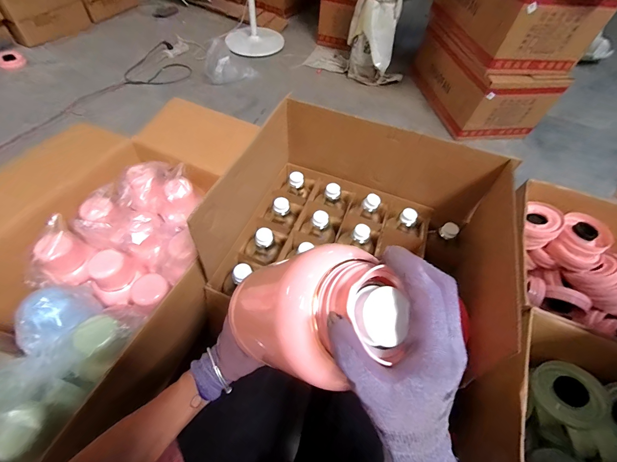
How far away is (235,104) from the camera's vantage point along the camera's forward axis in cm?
164.8

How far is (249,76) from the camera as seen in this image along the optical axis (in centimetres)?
172.3

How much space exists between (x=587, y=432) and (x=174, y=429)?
0.841 m

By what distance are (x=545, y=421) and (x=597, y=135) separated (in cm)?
189.8

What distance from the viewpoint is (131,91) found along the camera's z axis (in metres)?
1.563

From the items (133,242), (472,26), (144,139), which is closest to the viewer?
(133,242)

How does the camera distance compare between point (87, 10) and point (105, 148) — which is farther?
point (87, 10)

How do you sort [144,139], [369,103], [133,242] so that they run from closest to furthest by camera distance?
[133,242], [144,139], [369,103]

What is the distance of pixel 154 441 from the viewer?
35.3 centimetres

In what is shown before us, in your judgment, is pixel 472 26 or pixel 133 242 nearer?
pixel 133 242

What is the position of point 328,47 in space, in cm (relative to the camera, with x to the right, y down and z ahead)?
(13.7, -127.1, 202.4)

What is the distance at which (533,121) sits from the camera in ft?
4.958

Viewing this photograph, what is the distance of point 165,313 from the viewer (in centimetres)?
58.9

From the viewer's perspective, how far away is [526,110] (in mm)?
1442

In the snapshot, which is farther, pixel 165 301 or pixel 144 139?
pixel 144 139

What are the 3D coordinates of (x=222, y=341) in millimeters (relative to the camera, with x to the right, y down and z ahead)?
(-118, 151, 400)

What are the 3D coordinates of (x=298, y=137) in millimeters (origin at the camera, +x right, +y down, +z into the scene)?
(-30, -297, 924)

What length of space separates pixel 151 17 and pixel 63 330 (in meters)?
2.459

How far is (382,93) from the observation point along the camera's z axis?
1.779 meters

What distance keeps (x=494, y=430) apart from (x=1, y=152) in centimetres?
200.5

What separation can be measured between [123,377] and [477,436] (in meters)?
0.696

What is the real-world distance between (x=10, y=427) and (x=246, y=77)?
174.9 centimetres

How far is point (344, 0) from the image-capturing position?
1.820 meters
